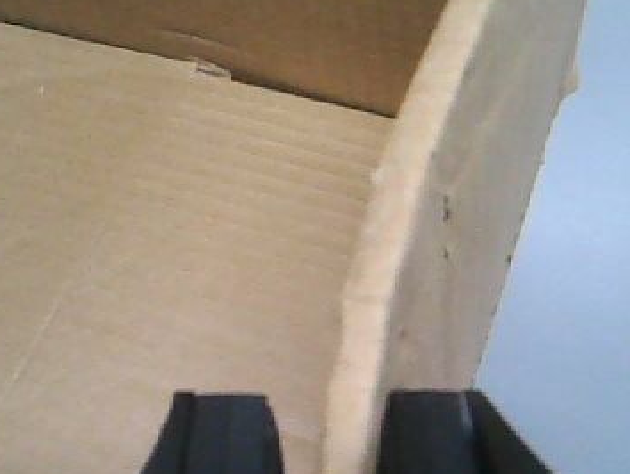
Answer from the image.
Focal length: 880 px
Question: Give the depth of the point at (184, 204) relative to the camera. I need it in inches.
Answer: 13 inches

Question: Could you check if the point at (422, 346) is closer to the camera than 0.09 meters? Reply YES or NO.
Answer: NO

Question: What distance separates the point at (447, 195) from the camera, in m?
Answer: 0.12 meters

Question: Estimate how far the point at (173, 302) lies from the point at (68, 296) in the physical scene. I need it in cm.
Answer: 4 centimeters

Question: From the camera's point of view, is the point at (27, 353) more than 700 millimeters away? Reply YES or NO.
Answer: NO

